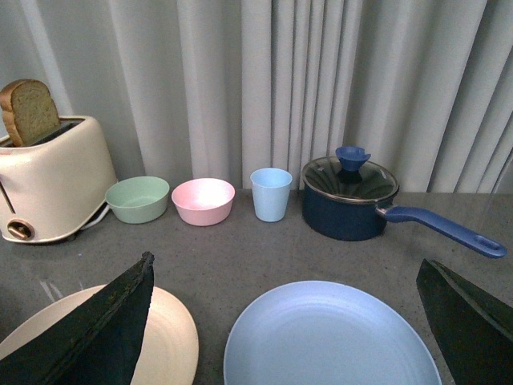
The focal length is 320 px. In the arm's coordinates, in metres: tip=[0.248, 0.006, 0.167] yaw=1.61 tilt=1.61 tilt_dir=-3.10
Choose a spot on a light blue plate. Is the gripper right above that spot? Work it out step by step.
Light blue plate: pixel (333, 341)
Going straight down, the gripper lands: below the picture
Error right in the picture ~ 0.076 m
Error up in the picture ~ 0.179 m
Picture right, in the arm's axes = (cos(yaw), sin(yaw)) = (cos(1.61), sin(1.61)) = (-0.039, 0.999)
Picture up, in the arm's axes = (-sin(yaw), cos(yaw)) = (-0.999, -0.039)
Move = error right * picture right + error up * picture up = 0.076 * (-0.039, 0.999) + 0.179 * (-0.999, -0.039) = (-0.182, 0.069) m
Goal = tip + move = (0.248, 0.006) + (-0.182, 0.069) = (0.066, 0.075) m
Distance to move = sqrt((-0.182)**2 + 0.069**2) = 0.195 m
Lined up (within 0.02 m)? 0.195 >= 0.02, so no
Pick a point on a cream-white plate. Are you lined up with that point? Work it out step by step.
Cream-white plate: pixel (164, 338)
Going straight down, the gripper lands: below the picture
Error right in the picture ~ -0.124 m
Error up in the picture ~ 0.175 m
Picture right, in the arm's axes = (cos(yaw), sin(yaw)) = (cos(1.61), sin(1.61)) = (-0.039, 0.999)
Picture up, in the arm's axes = (-sin(yaw), cos(yaw)) = (-0.999, -0.039)
Move = error right * picture right + error up * picture up = -0.124 * (-0.039, 0.999) + 0.175 * (-0.999, -0.039) = (-0.170, -0.131) m
Goal = tip + move = (0.248, 0.006) + (-0.170, -0.131) = (0.078, -0.125) m
Distance to move = sqrt((-0.170)**2 + (-0.131)**2) = 0.215 m
Lined up (within 0.02 m)? 0.215 >= 0.02, so no
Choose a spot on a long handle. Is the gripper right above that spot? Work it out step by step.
Long handle: pixel (445, 227)
Going straight down, the gripper lands: below the picture
Error right in the picture ~ 0.249 m
Error up in the picture ~ 0.293 m
Picture right, in the arm's axes = (cos(yaw), sin(yaw)) = (cos(1.61), sin(1.61)) = (-0.039, 0.999)
Picture up, in the arm's axes = (-sin(yaw), cos(yaw)) = (-0.999, -0.039)
Move = error right * picture right + error up * picture up = 0.249 * (-0.039, 0.999) + 0.293 * (-0.999, -0.039) = (-0.302, 0.237) m
Goal = tip + move = (0.248, 0.006) + (-0.302, 0.237) = (-0.054, 0.243) m
Distance to move = sqrt((-0.302)**2 + 0.237**2) = 0.384 m
Lined up (within 0.02 m)? 0.384 >= 0.02, so no
